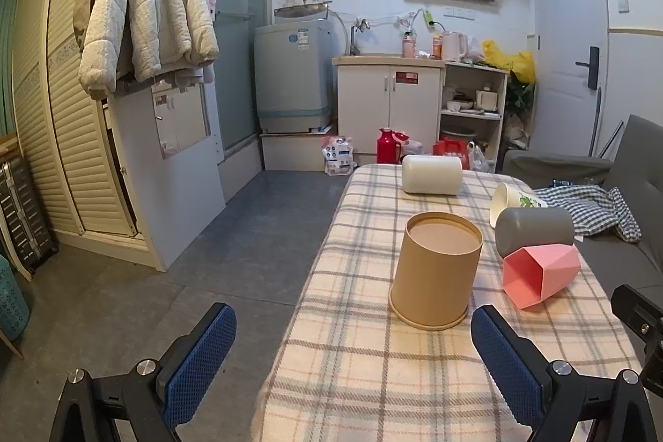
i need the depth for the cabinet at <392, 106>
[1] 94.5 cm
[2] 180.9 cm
[2] 180.9 cm
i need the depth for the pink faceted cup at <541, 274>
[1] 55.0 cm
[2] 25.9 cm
[2] 25.9 cm
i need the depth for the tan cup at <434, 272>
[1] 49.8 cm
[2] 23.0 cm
[2] 23.0 cm
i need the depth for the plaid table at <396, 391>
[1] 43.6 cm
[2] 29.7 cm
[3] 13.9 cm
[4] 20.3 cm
[4] 20.3 cm
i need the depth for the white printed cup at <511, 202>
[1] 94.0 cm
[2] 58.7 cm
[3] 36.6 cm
[3] 36.6 cm
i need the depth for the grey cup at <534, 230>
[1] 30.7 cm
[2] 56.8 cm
[1] 30.7 cm
